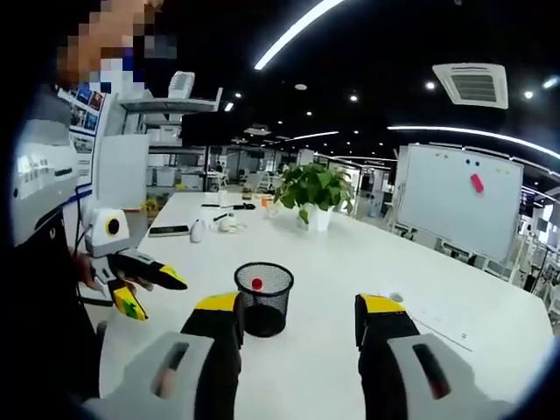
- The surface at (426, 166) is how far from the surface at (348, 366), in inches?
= 50.4
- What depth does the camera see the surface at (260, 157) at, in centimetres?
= 498.1
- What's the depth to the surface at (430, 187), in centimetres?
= 98.4
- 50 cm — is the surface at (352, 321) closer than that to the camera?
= yes
